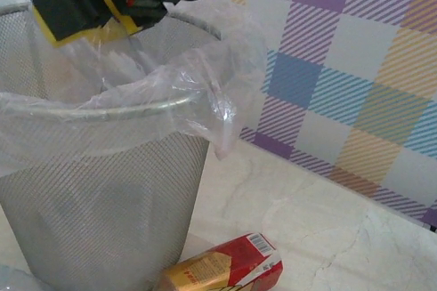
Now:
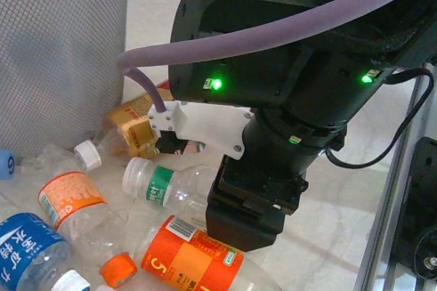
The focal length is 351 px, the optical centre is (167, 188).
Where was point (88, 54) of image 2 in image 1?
[161, 224]
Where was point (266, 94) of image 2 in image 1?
moved
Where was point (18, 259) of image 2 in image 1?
out of view
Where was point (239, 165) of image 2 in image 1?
moved
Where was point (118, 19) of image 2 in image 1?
[191, 195]
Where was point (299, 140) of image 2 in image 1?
moved
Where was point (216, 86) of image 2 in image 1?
moved
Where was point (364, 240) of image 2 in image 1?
out of view
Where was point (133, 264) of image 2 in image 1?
out of view
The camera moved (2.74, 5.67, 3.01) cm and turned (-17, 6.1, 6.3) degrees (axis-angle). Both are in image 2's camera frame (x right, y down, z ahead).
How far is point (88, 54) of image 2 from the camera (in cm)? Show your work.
Same point in image 1: (161, 224)
Lens distortion: small
Without the rotation = (161, 224) rotated by (17, -6.1, -6.3) degrees = (121, 121)
Disparity in y = 121 - 54 = 67 px
Pixels from centre = 121 - 188 = -67 px
Depth = (focal length * move down - pixels from centre * move ahead) / disparity = (351 * 5.67 - (-67) * 3.01) / 67 = (1990.17 - (-201.67)) / 67 = 2191.84 / 67 = 32.7 cm
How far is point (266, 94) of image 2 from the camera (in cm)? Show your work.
Same point in image 1: it moved, so can't triangulate
Depth by eye: about 19.0 cm
